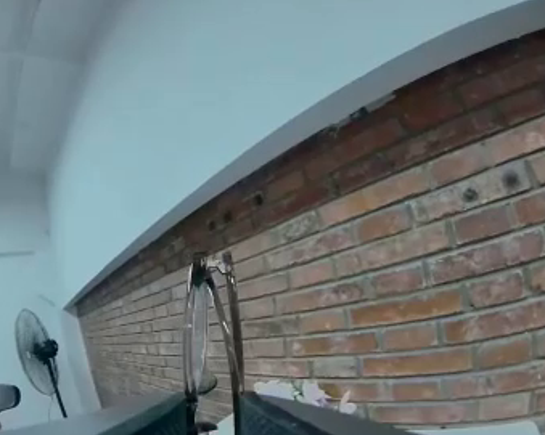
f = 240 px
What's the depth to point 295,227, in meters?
0.606 m.
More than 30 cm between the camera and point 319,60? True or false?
True.
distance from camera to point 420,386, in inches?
15.9 in.
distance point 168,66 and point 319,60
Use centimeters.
53.5 cm.
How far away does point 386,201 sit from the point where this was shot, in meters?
0.498 m.
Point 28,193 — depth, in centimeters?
192.6 cm.
